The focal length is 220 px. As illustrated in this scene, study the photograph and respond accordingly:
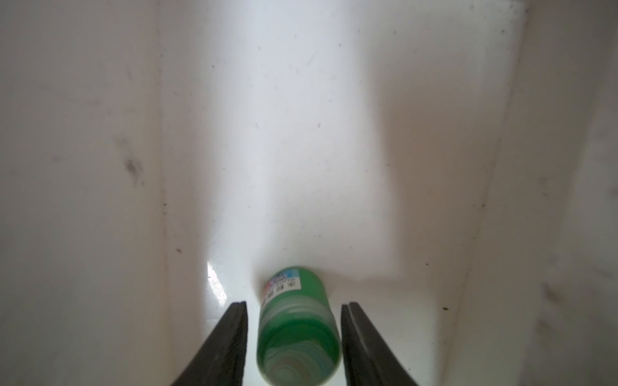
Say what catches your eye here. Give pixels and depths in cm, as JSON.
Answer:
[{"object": "small green paint jar", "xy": [298, 333], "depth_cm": 8.2}]

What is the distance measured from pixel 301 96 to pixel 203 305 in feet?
0.39

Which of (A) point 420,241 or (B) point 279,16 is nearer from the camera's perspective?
(B) point 279,16

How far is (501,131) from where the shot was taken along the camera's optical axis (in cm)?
11.3

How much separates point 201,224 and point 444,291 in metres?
0.15

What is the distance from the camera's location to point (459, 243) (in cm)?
12.7

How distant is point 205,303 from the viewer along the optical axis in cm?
12.5

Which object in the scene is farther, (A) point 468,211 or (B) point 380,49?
(A) point 468,211

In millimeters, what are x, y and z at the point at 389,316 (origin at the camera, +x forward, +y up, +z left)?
(135, -72, -57)

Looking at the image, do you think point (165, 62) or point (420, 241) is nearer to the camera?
point (165, 62)

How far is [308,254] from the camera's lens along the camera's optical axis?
0.403 ft

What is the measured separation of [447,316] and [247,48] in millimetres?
183

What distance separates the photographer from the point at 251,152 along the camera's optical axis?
108mm

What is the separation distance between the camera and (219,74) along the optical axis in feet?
0.33

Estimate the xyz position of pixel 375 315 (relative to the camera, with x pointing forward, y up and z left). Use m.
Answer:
(0.134, -0.071, -0.048)

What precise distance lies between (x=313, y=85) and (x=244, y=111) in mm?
35

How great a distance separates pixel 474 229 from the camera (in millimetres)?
126

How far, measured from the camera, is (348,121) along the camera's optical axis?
0.11 m
